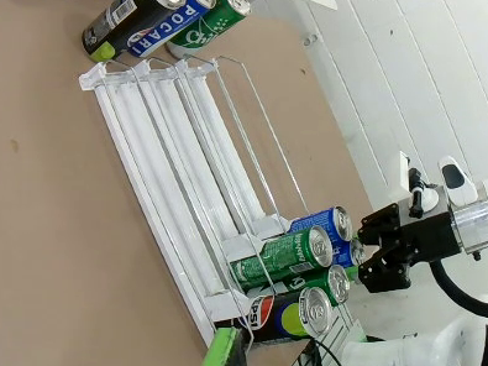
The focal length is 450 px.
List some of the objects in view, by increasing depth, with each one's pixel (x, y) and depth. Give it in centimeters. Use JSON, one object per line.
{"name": "green soda can", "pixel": [289, 255], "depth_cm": 52.6}
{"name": "green soda can", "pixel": [334, 281], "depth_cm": 52.7}
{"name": "white wire can rack", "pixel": [182, 163], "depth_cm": 56.4}
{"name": "blue soda can", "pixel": [335, 220], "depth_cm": 58.4}
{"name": "blue soda can", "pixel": [347, 255], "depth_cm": 59.4}

